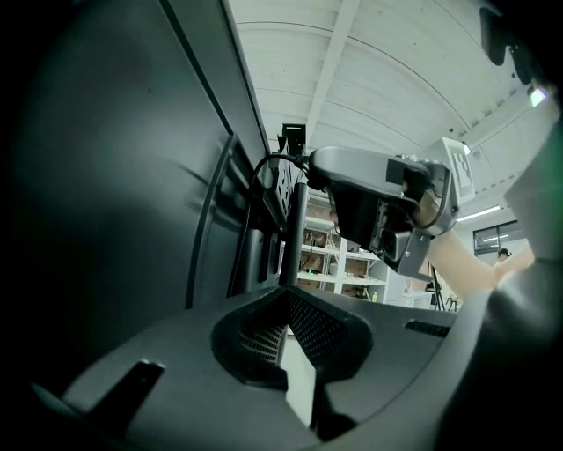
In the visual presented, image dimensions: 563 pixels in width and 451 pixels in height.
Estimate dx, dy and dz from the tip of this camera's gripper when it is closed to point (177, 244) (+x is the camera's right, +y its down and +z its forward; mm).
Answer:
(-124, -29, 13)

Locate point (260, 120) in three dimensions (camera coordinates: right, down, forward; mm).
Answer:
(-62, -289, 319)

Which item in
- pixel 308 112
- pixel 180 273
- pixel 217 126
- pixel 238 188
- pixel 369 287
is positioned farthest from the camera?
pixel 369 287

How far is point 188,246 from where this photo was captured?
0.14m

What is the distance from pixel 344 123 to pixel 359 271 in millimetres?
2679

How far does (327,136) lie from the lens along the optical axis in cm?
162.8

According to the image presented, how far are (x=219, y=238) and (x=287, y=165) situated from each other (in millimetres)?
197

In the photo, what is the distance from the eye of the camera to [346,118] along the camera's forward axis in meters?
1.29

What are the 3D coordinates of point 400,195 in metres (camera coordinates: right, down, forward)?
(0.092, -0.021, 0.083)

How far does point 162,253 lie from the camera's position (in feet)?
0.34

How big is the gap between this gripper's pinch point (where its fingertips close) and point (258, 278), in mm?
240

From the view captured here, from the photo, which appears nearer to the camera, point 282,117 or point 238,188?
point 238,188

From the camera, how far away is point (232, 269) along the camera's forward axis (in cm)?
25.7

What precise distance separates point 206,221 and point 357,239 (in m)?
0.20

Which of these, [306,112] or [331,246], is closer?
[306,112]

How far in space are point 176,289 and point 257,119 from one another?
0.39 m

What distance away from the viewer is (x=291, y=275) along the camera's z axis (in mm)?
353

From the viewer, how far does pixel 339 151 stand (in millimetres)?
89

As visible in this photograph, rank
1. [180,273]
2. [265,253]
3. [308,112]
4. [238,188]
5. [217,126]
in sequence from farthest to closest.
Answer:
[308,112]
[265,253]
[238,188]
[217,126]
[180,273]

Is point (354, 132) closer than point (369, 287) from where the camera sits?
Yes

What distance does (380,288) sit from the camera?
1960 mm

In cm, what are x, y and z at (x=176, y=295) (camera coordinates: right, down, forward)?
(-12.1, 8.3, 11.7)

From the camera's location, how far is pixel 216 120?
0.501 feet

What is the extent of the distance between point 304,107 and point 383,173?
1.80 meters

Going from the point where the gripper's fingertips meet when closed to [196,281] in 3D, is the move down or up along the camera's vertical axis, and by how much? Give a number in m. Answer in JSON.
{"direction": "down", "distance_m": 0.024}

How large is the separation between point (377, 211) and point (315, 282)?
2591mm

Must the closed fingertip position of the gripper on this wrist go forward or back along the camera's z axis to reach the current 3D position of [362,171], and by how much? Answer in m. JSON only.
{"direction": "back", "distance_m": 0.024}
